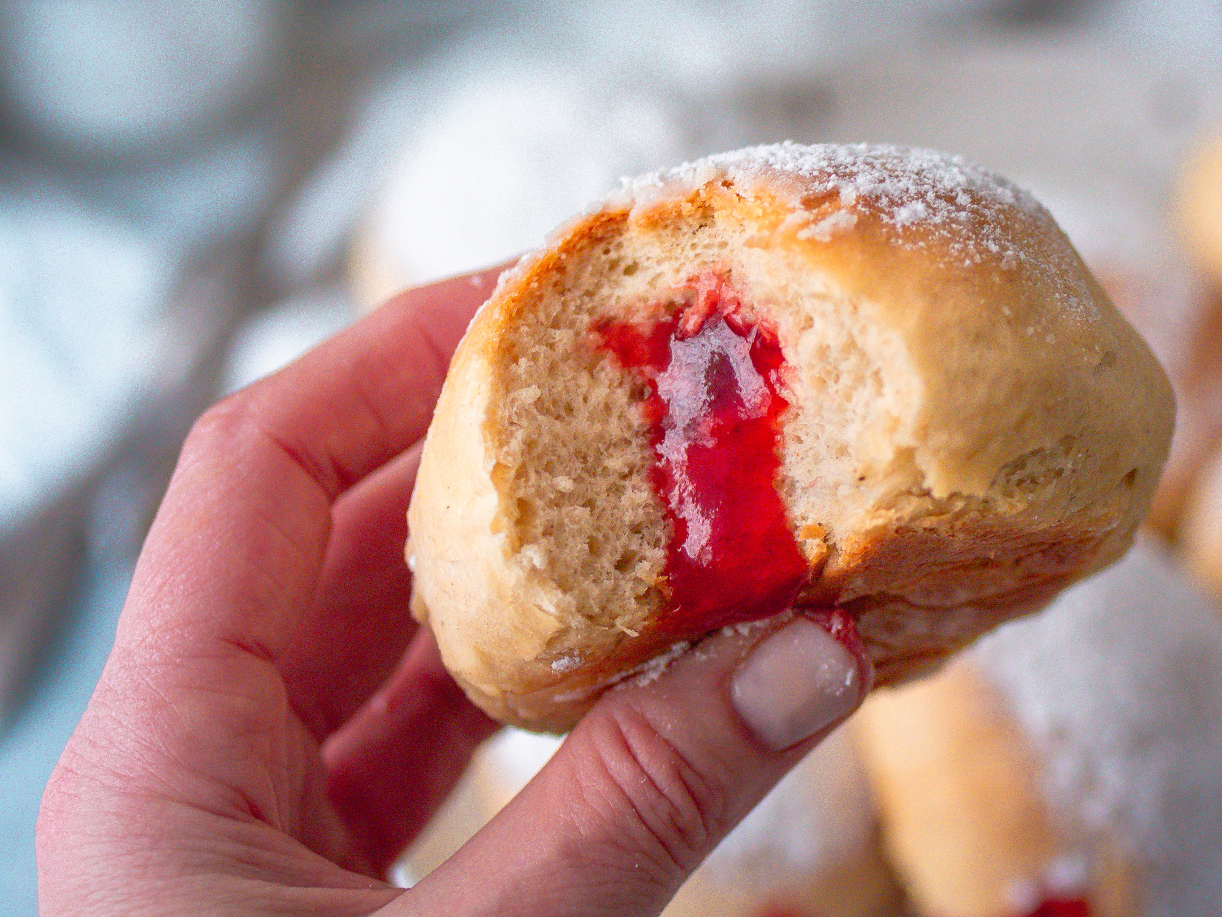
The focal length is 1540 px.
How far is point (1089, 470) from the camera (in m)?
0.163
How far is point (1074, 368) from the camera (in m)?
0.159
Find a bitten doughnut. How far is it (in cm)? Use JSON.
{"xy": [777, 427], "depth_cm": 16.6}
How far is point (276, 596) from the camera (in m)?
0.191
